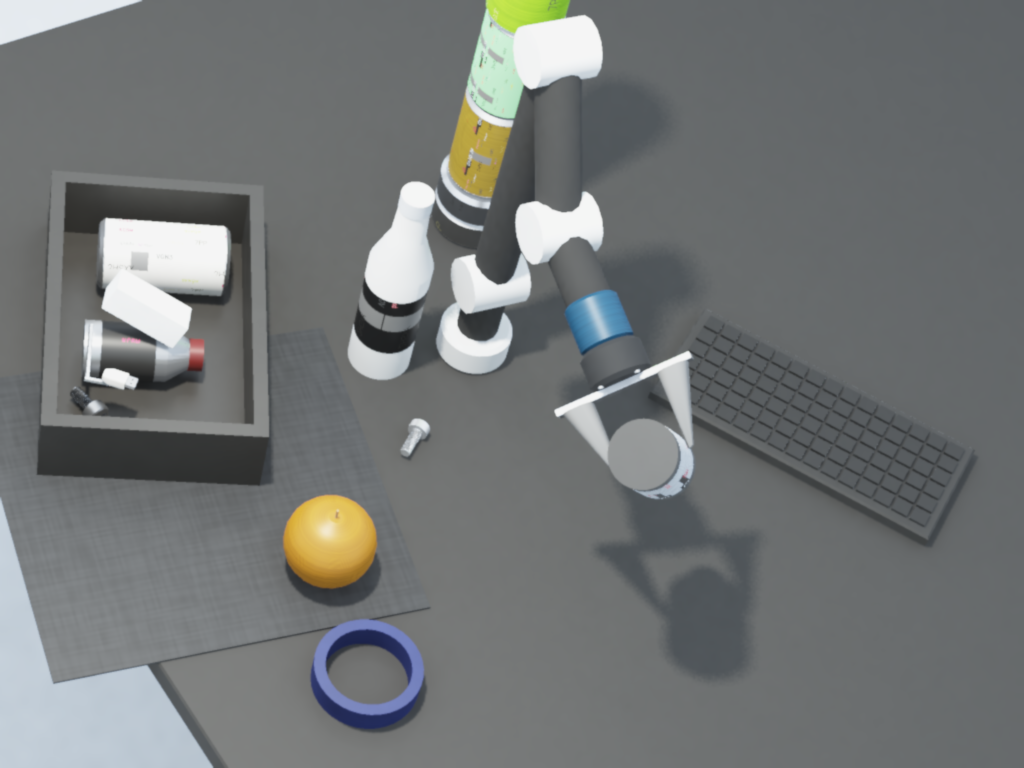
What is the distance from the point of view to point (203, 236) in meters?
2.40

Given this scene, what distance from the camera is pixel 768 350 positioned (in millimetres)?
2519

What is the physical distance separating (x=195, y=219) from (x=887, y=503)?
718 millimetres

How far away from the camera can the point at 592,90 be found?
8.928 feet

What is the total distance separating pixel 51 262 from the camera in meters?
2.33

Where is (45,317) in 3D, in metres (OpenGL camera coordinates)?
(-0.421, 0.060, -2.294)

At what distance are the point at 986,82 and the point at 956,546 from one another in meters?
0.65

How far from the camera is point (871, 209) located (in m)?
2.69

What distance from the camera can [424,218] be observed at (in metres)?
2.27

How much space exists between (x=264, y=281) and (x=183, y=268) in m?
0.08

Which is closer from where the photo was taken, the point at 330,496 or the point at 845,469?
the point at 330,496

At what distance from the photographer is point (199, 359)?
7.694ft

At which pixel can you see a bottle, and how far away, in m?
[651,459], 2.088 m

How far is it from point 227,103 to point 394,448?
1.491 feet

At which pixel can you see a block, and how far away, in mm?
(146, 308), 2294 mm

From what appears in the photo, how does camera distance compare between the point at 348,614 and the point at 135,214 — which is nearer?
the point at 348,614

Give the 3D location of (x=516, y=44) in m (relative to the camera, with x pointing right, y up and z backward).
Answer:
(0.004, 0.288, -2.159)

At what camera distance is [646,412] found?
2.46m
